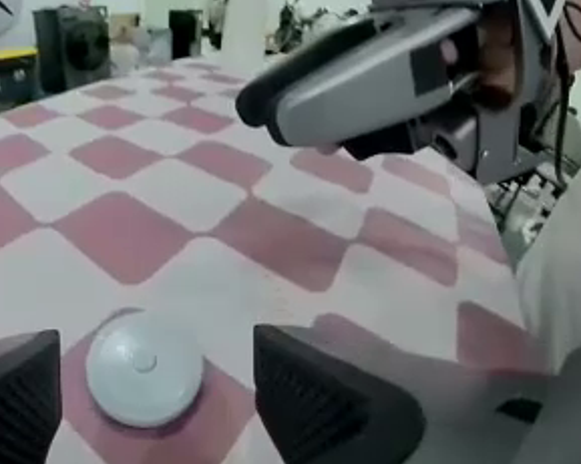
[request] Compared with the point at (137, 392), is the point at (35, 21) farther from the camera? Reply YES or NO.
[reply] YES
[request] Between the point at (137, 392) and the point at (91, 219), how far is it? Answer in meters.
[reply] 0.129 m
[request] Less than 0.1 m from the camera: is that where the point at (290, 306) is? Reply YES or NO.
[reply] NO
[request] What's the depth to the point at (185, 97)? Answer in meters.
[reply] 0.405 m
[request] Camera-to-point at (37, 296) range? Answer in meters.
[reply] 0.124 m
